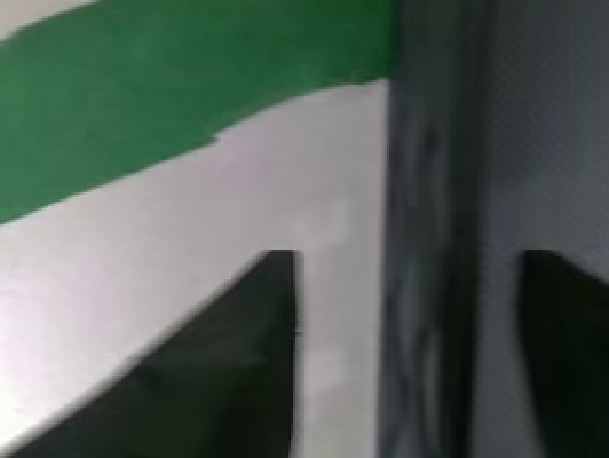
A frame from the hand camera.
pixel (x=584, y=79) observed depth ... 5 in.
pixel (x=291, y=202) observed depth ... 6 in.
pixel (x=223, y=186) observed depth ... 6 in.
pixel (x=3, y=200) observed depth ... 5 in.
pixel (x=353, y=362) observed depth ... 6 in.
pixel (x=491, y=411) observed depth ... 6 in.
